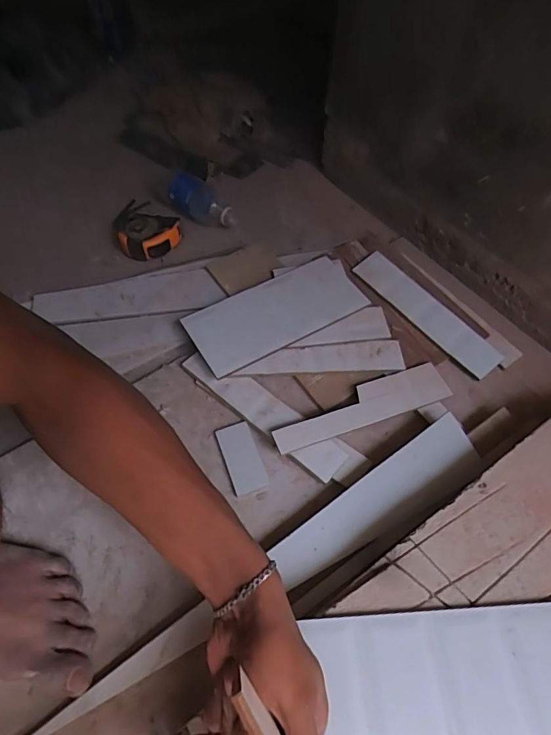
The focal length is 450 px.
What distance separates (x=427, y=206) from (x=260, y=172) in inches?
13.04

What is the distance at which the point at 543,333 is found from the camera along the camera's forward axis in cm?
64.4

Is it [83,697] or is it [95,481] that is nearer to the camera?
[95,481]

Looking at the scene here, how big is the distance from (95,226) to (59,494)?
0.516 m

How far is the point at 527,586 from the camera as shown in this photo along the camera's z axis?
1.354ft

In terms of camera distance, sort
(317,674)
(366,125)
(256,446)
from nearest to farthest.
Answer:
(317,674)
(256,446)
(366,125)

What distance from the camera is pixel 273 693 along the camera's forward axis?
29.5 centimetres

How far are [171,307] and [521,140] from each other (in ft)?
1.629

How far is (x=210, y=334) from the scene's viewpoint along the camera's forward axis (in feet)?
1.982

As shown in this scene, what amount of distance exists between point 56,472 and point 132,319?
234 millimetres

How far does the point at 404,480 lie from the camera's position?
512 millimetres

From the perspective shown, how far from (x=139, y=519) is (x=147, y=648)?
7.20 inches

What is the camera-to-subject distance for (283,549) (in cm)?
47.4

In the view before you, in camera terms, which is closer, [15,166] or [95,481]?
[95,481]

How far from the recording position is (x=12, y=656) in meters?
0.419

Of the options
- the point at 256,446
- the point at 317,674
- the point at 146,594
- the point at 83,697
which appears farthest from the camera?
the point at 256,446

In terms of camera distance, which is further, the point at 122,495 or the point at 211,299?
the point at 211,299

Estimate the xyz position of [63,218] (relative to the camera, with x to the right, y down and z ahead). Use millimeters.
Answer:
(-394, -278, 838)

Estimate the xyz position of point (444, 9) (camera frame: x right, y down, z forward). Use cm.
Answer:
(21.1, -44.7, 56.1)

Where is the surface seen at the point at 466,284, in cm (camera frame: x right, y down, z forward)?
(30.3, -13.2, 71.5)

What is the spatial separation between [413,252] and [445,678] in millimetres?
596

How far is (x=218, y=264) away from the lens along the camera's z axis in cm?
70.3

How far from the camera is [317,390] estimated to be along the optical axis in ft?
1.973
